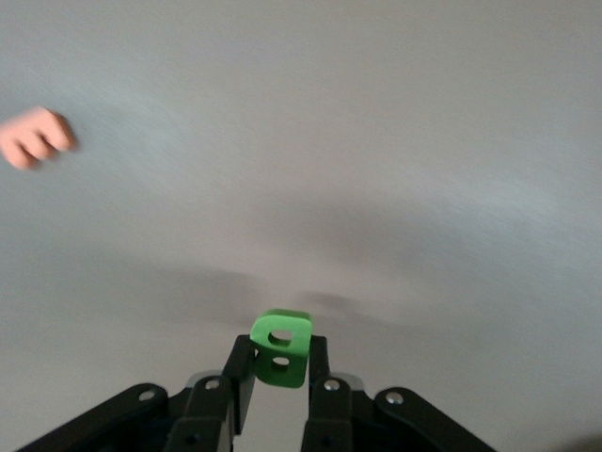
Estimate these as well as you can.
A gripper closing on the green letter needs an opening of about 2 cm.
